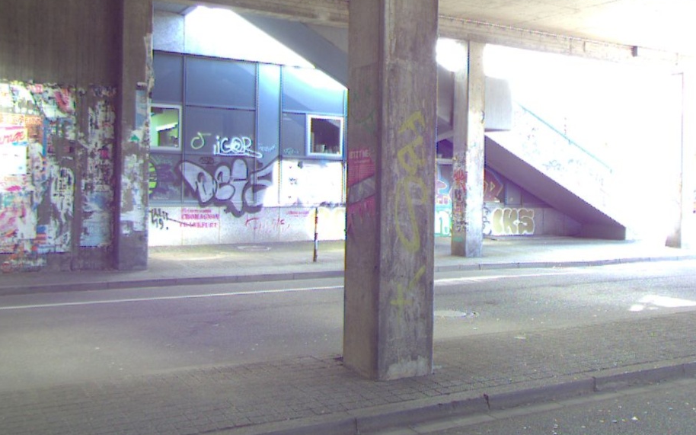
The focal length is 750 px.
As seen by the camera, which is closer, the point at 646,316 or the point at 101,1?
the point at 646,316

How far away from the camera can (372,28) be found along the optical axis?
517 cm

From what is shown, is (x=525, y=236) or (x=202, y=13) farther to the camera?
(x=525, y=236)

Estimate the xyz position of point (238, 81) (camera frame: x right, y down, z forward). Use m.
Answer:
(-2.49, -2.98, 17.13)

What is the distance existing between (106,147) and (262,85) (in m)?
5.62

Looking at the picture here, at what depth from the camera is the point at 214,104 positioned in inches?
665

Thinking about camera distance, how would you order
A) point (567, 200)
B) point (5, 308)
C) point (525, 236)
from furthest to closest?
point (567, 200), point (525, 236), point (5, 308)

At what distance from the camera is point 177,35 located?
16289 millimetres

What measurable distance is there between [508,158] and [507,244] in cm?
310

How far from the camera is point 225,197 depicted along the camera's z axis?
1711 cm

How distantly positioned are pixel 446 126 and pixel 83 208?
25.8 feet

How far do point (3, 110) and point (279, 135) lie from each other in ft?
23.2

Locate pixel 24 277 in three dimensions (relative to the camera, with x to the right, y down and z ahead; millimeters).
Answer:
(-4611, 815, 10968)

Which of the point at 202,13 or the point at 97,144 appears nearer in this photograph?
the point at 97,144

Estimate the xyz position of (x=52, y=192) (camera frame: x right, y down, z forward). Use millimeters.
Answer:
(-4671, -395, 12082)

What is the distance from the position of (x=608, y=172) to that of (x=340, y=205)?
1659cm

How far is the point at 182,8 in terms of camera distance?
16327 mm

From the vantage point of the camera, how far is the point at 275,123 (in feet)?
57.6

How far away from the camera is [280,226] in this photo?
17.8m

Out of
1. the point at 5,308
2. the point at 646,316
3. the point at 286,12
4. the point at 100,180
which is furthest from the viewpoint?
the point at 286,12

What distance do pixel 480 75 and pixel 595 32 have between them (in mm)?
3111

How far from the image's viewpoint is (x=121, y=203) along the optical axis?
40.7ft

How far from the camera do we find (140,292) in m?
9.99
